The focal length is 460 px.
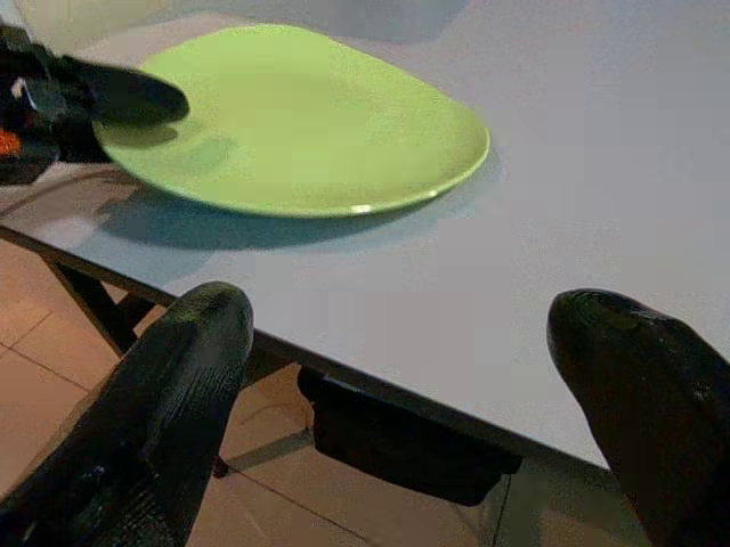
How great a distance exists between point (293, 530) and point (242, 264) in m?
0.70

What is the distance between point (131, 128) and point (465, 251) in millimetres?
191

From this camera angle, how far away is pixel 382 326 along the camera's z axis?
0.670 ft

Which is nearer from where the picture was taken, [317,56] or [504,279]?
[504,279]

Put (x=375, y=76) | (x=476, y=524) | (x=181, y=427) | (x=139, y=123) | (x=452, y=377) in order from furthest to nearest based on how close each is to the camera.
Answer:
(x=476, y=524)
(x=375, y=76)
(x=139, y=123)
(x=452, y=377)
(x=181, y=427)

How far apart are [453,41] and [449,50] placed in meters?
0.02

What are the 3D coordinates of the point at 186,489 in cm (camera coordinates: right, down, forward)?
(-2.7, 3.3, 6.9)

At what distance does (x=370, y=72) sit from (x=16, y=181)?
230 mm

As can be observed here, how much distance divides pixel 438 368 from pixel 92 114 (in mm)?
205

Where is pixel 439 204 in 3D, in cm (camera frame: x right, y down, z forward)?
(4.0, -3.4, 25.0)

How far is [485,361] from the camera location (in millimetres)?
191

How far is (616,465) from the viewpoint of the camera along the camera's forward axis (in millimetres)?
81

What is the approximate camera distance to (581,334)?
88 millimetres

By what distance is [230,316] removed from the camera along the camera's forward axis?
0.09 m

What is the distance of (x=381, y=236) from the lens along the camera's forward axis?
0.780 ft

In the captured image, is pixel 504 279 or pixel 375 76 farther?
pixel 375 76

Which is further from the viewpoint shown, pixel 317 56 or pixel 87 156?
pixel 317 56

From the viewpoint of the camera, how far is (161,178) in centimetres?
23.1

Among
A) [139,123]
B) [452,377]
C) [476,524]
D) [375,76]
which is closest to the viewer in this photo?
[452,377]

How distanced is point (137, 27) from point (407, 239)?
1.223ft

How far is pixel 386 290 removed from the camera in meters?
0.22

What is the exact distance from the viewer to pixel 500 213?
0.799 feet

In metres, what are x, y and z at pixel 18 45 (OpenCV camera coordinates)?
(-0.152, -0.098, 0.202)
